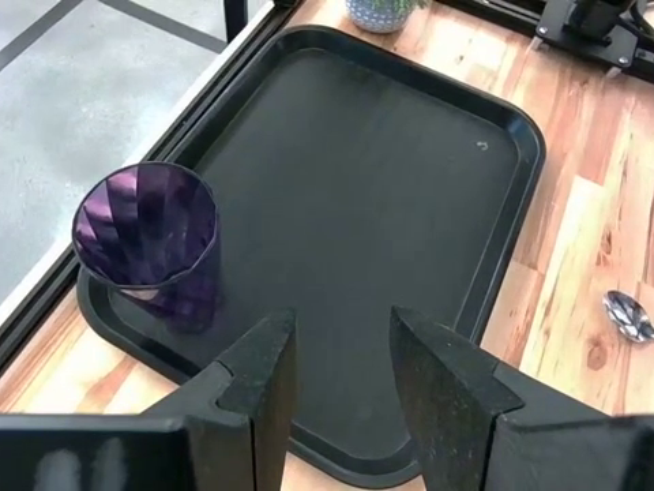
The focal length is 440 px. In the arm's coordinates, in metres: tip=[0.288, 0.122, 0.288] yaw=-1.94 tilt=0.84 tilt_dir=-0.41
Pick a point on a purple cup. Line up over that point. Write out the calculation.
Purple cup: pixel (146, 233)
Spot straight below the gripper: (308, 438)
Error right in the picture ≈ -0.126 m
Error up in the picture ≈ 0.136 m
Picture right, in the arm's axes = (cos(yaw), sin(yaw)) = (cos(-1.94), sin(-1.94)) = (-0.361, -0.933)
Picture up, in the arm's axes = (-sin(yaw), cos(yaw)) = (0.933, -0.361)
Move = error right * picture right + error up * picture up = -0.126 * (-0.361, -0.933) + 0.136 * (0.933, -0.361) = (0.172, 0.068) m
New position = tip + move = (0.288, 0.122) + (0.172, 0.068) = (0.460, 0.190) m
Distance to move = sqrt(0.172^2 + 0.068^2) = 0.185 m
Lined up already (within 0.02 m)? 0.185 >= 0.02, so no
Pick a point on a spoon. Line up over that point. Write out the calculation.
Spoon: pixel (627, 314)
Spot straight below the gripper: (308, 438)
Error right in the picture ≈ 0.315 m
Error up in the picture ≈ 0.111 m
Picture right, in the arm's axes = (cos(yaw), sin(yaw)) = (cos(-1.94), sin(-1.94)) = (-0.361, -0.933)
Picture up, in the arm's axes = (-sin(yaw), cos(yaw)) = (0.933, -0.361)
Move = error right * picture right + error up * picture up = 0.315 * (-0.361, -0.933) + 0.111 * (0.933, -0.361) = (-0.010, -0.334) m
New position = tip + move = (0.288, 0.122) + (-0.010, -0.334) = (0.278, -0.212) m
Distance to move = sqrt((-0.010)^2 + (-0.334)^2) = 0.334 m
Lined up already (within 0.02 m)? 0.334 >= 0.02, so no
